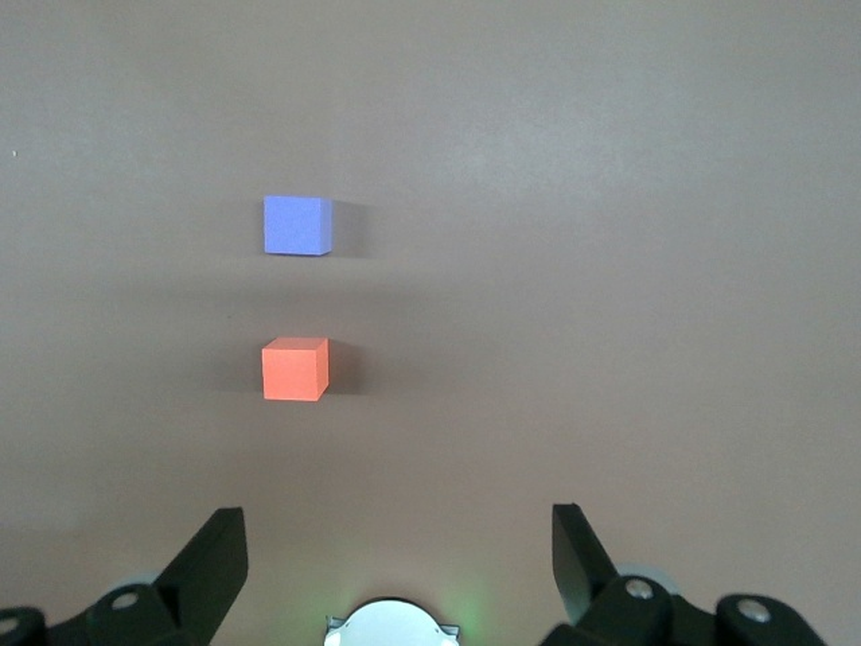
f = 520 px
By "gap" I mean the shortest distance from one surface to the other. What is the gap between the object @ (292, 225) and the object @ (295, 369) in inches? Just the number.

4.0

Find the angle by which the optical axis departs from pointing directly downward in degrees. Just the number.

13

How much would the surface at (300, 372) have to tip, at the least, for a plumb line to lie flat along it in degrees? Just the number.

89

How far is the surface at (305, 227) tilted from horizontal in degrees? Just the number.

2

